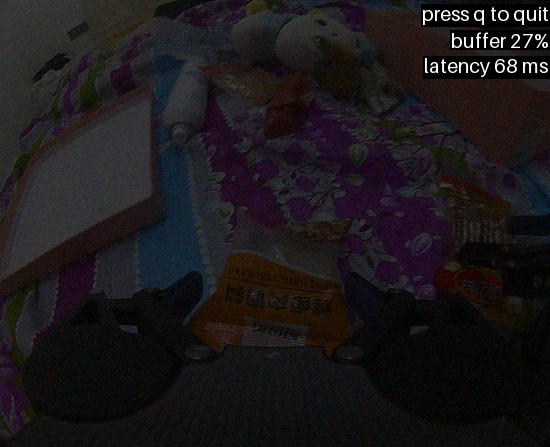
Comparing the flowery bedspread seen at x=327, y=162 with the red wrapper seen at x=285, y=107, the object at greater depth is the red wrapper.
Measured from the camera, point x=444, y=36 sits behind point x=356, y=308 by nine centimetres.
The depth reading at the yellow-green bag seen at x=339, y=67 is thirty-one centimetres.
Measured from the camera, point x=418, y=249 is eighteen centimetres away.
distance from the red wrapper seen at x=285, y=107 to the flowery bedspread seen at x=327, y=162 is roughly ten centimetres
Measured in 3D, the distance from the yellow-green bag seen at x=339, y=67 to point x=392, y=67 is twelve centimetres.
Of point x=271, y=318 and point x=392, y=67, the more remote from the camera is point x=392, y=67.
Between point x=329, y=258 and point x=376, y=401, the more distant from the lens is point x=329, y=258.
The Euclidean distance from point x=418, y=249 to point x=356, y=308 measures ten centimetres.
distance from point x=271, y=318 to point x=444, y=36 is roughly thirty-six centimetres
